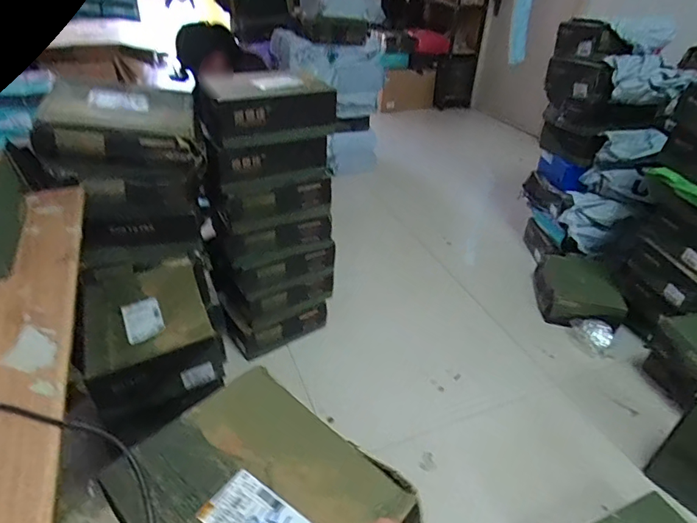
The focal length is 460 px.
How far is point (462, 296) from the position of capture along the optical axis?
187.4 centimetres

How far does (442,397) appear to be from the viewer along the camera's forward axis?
1514 mm

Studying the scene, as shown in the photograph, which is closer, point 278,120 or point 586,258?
point 278,120

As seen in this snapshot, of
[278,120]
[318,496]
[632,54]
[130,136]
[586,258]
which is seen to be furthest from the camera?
[586,258]

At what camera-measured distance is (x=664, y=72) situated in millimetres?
1832

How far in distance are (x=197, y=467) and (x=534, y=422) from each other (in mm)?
1180

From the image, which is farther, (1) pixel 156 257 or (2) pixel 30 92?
(2) pixel 30 92

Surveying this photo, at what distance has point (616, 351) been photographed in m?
1.656

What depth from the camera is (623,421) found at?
57.32 inches

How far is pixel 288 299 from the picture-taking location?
1.557 metres

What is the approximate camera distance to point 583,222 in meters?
1.938

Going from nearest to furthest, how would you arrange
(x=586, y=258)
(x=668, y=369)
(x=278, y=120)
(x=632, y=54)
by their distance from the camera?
(x=278, y=120), (x=668, y=369), (x=632, y=54), (x=586, y=258)

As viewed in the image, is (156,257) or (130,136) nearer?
(130,136)

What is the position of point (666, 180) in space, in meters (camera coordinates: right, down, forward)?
(1.068, -0.271, 1.540)

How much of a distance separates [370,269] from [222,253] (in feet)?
2.867

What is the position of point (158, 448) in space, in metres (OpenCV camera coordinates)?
(-0.253, 0.248, 0.610)

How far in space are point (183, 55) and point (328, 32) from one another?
0.865m

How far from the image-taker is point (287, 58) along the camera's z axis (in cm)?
248.6

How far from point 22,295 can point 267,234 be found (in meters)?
0.713

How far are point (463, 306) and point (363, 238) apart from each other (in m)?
0.533

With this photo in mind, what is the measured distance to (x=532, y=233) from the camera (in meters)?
2.099

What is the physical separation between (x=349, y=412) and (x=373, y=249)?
28.58 inches

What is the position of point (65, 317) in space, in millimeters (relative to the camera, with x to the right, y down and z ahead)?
(-421, 84, 683)
